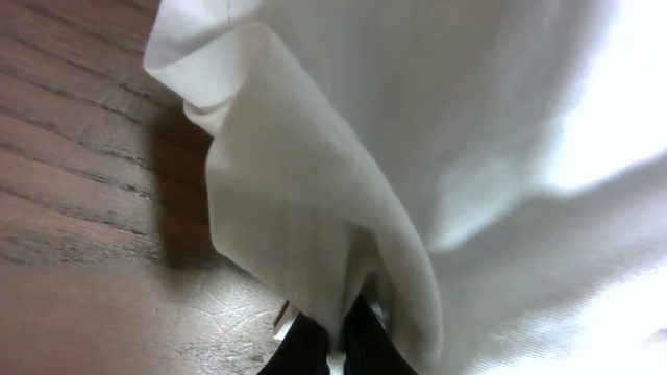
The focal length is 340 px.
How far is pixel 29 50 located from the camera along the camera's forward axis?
63 mm

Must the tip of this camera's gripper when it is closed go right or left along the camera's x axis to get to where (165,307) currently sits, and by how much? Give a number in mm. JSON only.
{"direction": "left", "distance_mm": 45}

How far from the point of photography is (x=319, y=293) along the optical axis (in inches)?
3.30

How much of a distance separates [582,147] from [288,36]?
0.257 ft

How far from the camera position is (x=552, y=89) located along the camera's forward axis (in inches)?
3.15

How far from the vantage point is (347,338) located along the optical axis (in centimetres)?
7.1

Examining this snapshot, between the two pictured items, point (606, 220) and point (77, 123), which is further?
point (606, 220)

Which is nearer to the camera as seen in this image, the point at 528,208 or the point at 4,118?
the point at 4,118

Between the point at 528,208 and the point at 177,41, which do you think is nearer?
the point at 177,41

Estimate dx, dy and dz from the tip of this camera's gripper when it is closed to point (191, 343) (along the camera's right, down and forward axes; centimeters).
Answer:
(-4.0, 1.0, 0.0)

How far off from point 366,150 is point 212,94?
3.5 centimetres

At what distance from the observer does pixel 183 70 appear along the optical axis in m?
0.066

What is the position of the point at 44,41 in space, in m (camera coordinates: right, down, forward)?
(-0.055, -0.028, 0.063)

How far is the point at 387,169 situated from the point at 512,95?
0.112 ft

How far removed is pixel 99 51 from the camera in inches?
2.57

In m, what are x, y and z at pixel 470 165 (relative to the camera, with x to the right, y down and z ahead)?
(0.033, -0.006, 0.083)

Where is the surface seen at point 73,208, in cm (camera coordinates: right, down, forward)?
(-5.9, 0.5, 7.5)

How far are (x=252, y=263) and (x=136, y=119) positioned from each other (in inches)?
1.66

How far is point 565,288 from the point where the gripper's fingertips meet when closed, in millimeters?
69

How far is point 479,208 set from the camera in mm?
87

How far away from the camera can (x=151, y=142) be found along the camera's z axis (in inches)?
2.89

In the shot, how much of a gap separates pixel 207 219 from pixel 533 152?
8.3 cm

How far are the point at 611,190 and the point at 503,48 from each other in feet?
0.173

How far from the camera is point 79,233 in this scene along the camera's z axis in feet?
0.256
